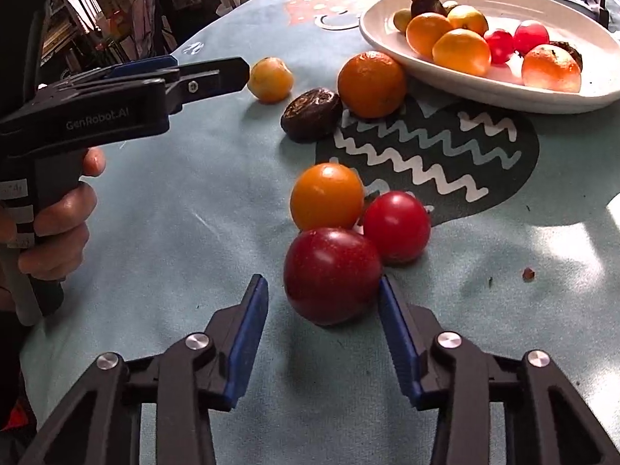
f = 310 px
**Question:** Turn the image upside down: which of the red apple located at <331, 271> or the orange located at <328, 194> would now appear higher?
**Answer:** the red apple

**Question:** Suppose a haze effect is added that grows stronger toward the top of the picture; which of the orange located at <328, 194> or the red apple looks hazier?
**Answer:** the orange

